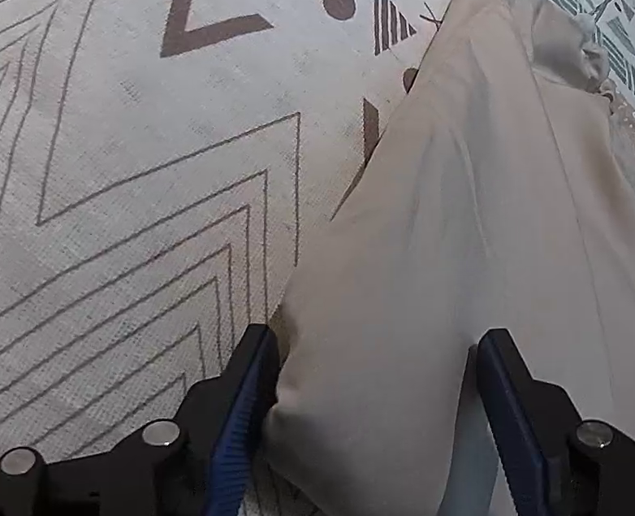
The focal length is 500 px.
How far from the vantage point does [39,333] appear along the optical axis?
95 millimetres

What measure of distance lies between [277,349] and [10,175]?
75mm

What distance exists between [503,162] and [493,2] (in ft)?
0.36

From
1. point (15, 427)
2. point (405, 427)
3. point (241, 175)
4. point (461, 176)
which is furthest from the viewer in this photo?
point (461, 176)

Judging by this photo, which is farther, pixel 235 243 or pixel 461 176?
pixel 461 176

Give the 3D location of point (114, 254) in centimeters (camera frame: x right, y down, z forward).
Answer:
(-4.6, 0.0, 10.9)

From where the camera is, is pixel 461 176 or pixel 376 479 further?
pixel 461 176

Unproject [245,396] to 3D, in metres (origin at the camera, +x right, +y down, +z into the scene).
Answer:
(-0.014, 0.027, 0.095)

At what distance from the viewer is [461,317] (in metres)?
0.13

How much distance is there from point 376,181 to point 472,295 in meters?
0.04

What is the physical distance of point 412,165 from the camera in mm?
145

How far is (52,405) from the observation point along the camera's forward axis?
0.304 feet

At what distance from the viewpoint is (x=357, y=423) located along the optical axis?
0.349 ft

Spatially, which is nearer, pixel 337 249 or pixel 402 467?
pixel 402 467

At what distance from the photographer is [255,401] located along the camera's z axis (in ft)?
0.32

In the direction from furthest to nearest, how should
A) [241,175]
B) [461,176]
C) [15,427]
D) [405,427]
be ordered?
[461,176] > [241,175] > [405,427] > [15,427]

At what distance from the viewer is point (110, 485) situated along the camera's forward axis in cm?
6.8

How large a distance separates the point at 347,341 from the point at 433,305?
2.6 cm

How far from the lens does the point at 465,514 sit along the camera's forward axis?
0.355 feet

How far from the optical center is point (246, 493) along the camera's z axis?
0.365ft

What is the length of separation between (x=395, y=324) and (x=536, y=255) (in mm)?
74

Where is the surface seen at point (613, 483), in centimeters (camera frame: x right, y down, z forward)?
(4.3, 3.5, 6.1)

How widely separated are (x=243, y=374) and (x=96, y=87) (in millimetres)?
79
